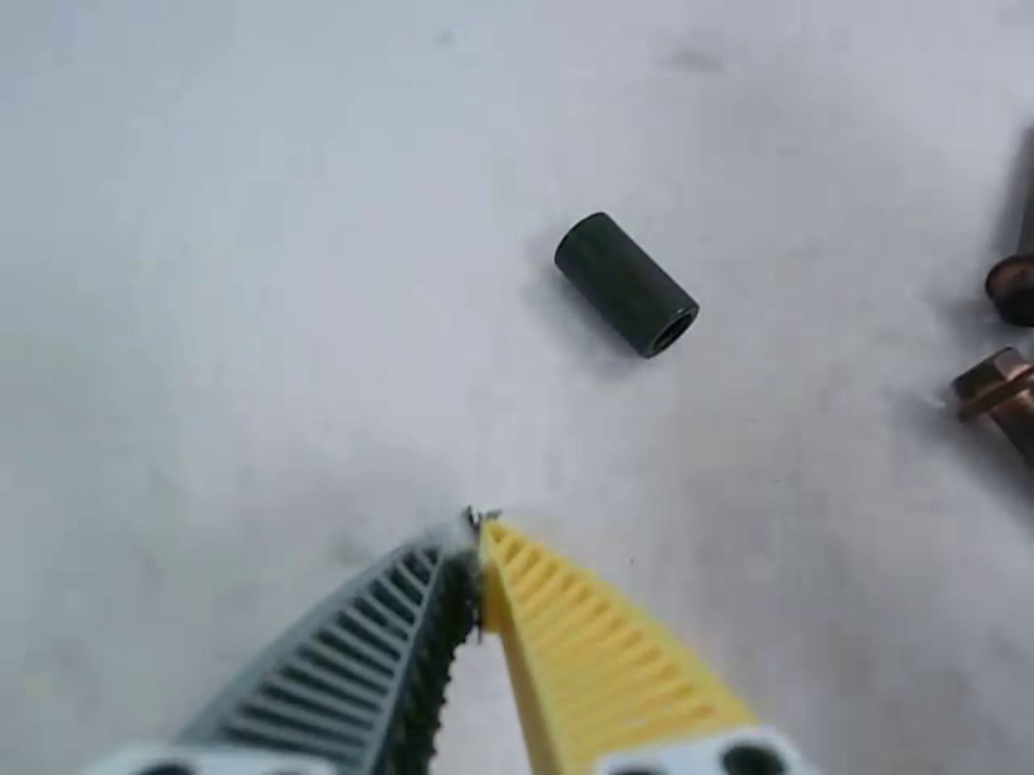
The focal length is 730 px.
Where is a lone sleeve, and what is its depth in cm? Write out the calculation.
Location: (627, 288)
Edges: (569, 230), (678, 338)
Span in the image = √((678 − 569)² + (338 − 230)²) = 153 px
Physical span ≈ 3.9 cm
Distance = focal length × physical span ÷ span in the image = 730 × 3.9 ÷ 153 = 18.6 cm
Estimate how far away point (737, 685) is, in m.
0.155
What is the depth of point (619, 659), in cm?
9.5
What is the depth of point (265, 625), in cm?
15.9
